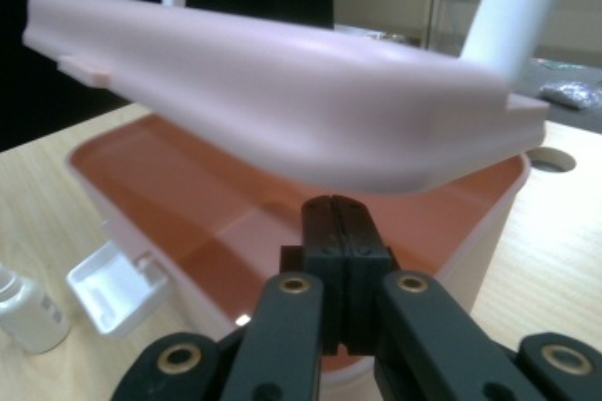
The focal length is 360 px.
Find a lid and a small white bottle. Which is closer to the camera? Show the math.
Lid: pixel (121, 289), depth: about 15.6 cm
Small white bottle: pixel (20, 306), depth: about 23.0 cm
Depths: 15.6 < 23.0
Closer: lid
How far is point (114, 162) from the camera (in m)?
0.24
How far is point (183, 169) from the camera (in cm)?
27.9
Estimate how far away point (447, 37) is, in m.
1.43
